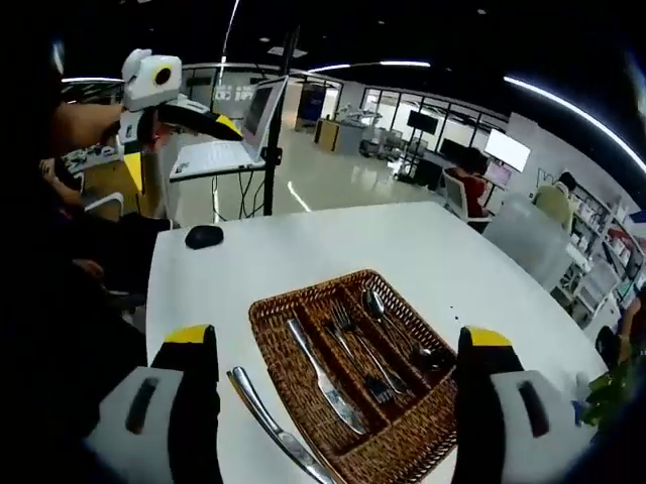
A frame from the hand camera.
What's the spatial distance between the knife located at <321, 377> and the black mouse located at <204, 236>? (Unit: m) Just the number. 0.397
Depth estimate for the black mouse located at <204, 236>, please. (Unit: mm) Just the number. 437
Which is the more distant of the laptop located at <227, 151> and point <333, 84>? point <333, 84>
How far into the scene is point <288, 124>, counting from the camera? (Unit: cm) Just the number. 633.8
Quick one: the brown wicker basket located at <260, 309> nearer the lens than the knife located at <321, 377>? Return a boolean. false
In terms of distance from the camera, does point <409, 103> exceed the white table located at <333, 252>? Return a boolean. true
